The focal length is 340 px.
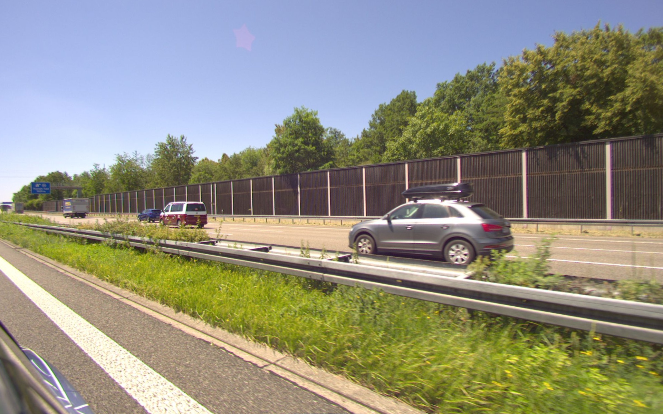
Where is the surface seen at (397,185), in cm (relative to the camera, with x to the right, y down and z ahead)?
(556, -159, 2688)

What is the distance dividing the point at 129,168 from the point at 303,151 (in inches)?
2101

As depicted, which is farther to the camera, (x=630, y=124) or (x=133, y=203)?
(x=133, y=203)

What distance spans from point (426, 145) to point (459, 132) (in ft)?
8.24

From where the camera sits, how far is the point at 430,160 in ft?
82.2

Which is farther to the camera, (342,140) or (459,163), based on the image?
(342,140)

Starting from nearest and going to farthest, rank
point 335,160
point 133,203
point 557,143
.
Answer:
1. point 557,143
2. point 335,160
3. point 133,203

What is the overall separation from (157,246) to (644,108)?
24441 mm

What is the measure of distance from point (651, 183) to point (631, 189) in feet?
2.69

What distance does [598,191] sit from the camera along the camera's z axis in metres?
18.7

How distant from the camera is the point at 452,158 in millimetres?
24020

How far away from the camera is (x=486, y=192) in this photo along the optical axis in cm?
2257

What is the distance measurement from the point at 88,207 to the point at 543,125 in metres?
69.4

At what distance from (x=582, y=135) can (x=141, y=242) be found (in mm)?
23643

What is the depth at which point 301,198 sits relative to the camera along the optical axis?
3421cm

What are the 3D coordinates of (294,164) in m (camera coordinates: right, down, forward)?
(-3.34, -4.20, 36.15)

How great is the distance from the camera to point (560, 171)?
19.8 metres

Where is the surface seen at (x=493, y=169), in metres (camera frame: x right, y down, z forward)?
(10.79, -2.27, 22.28)

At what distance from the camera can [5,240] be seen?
18.4 meters

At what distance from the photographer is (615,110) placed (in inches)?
721

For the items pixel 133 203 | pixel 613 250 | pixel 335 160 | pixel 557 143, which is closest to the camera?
pixel 613 250

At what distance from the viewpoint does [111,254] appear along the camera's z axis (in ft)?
33.0
